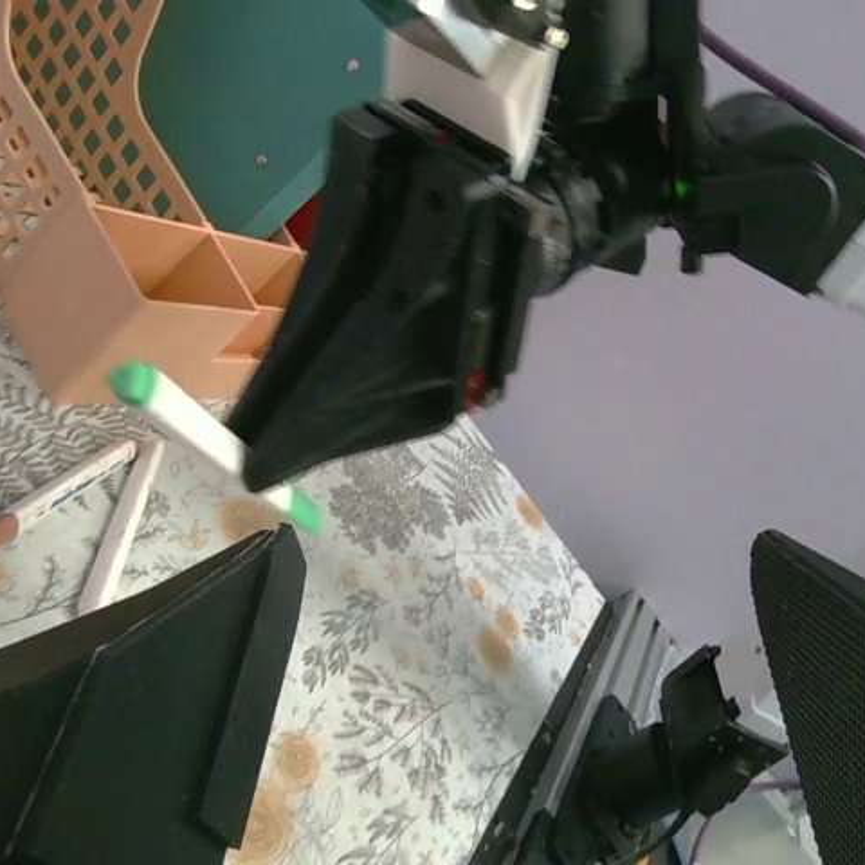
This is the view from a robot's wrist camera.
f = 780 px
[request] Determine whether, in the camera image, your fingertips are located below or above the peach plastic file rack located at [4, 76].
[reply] The fingertips appear below the peach plastic file rack located at [4, 76] in the camera image.
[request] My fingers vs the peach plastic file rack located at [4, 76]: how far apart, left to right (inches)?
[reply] Probably 10.9 in to the left.
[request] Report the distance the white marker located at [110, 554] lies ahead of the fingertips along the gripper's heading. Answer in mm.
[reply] 119 mm in the pointing direction.
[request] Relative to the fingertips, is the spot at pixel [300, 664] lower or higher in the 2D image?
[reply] In the 2D image, the spot at pixel [300, 664] appears lower than the fingertips.
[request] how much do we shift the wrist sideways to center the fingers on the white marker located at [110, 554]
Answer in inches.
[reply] Estimate: 8.1 in to the left.
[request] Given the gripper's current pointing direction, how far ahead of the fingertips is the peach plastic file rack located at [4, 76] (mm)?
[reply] Around 327 mm forward.
